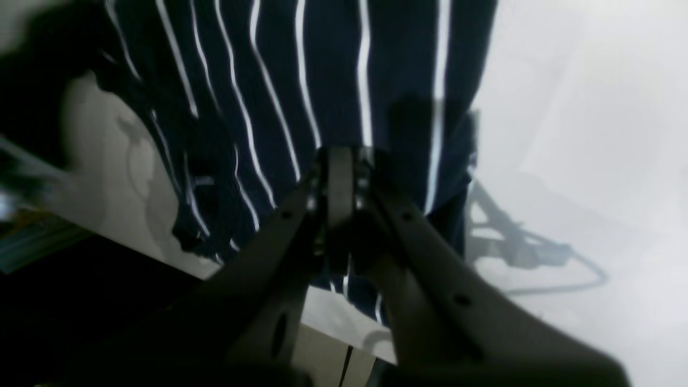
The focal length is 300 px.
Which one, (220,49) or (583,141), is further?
(220,49)

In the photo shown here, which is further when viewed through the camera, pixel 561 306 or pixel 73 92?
pixel 73 92

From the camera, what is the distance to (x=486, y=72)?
15.4 cm

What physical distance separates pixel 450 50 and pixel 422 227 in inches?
4.51

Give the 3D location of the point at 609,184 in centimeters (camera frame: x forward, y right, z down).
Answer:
(14.8, 13.4, -0.5)

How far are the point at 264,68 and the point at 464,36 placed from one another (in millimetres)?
127

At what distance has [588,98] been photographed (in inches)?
5.49

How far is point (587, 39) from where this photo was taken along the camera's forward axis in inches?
5.22

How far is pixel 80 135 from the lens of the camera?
0.35 meters

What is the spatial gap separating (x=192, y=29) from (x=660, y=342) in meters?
0.36

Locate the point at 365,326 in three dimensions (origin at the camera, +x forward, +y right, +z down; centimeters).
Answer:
(25.6, 1.8, 11.5)

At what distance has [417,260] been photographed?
0.218 feet

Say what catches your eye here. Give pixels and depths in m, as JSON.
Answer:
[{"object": "dark navy t-shirt", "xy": [300, 86], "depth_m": 0.193}, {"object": "white table", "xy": [580, 134], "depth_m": 0.146}]

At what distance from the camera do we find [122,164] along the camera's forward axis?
33.5 centimetres

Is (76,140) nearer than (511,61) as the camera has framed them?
No

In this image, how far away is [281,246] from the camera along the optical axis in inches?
2.81

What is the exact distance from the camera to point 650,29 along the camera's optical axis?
0.402 ft

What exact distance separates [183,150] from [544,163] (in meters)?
0.28
